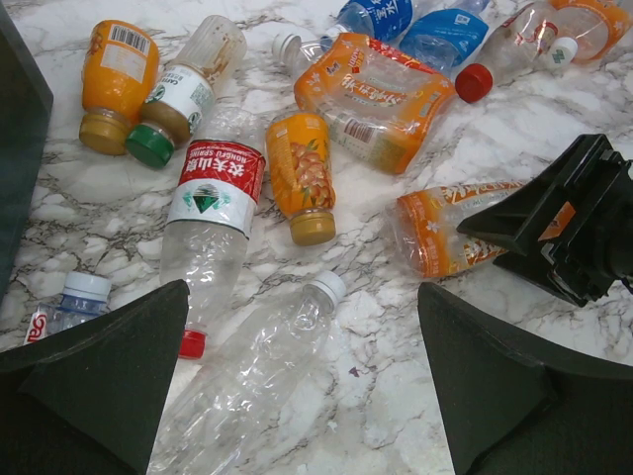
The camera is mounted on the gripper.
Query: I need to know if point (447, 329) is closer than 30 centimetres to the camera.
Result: yes
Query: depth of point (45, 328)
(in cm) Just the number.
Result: 27.8
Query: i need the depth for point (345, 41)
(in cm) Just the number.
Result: 40.0
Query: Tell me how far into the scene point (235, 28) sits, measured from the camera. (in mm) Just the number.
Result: 399
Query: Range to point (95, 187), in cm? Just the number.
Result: 36.2
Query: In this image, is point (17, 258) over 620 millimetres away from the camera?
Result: no
